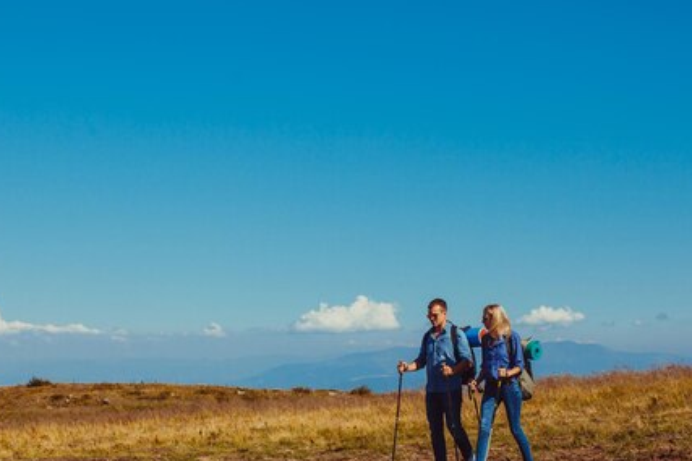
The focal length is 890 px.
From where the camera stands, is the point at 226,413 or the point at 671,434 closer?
the point at 671,434

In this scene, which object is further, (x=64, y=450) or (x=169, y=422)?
(x=169, y=422)

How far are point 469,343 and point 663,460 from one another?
4.56 metres

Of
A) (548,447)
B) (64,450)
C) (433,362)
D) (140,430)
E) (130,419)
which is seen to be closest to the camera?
(433,362)

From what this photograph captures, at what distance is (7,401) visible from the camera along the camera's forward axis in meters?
41.3

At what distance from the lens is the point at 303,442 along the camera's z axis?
2196cm

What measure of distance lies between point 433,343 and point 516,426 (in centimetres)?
184

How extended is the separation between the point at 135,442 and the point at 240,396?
18178mm

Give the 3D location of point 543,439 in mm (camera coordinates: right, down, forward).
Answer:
(4480, 4727, 19996)

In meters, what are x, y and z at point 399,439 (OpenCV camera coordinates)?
(1.30, 5.08, 21.41)

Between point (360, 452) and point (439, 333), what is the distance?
251 inches

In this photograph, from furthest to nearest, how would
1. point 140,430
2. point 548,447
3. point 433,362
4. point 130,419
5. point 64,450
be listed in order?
point 130,419, point 140,430, point 64,450, point 548,447, point 433,362

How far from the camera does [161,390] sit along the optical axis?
1738 inches

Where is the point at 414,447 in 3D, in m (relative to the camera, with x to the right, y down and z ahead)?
(1.55, 4.93, 20.00)

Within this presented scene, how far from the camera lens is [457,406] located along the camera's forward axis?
46.6ft

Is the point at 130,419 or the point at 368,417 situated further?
the point at 130,419

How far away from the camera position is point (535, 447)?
61.8 ft

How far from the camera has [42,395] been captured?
139ft

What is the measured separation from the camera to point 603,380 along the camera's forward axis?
30.9 meters

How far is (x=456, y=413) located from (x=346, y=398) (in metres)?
22.4

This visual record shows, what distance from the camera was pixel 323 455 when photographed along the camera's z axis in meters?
19.5

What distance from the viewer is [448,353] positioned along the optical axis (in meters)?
14.3

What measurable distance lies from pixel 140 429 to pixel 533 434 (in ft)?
41.9
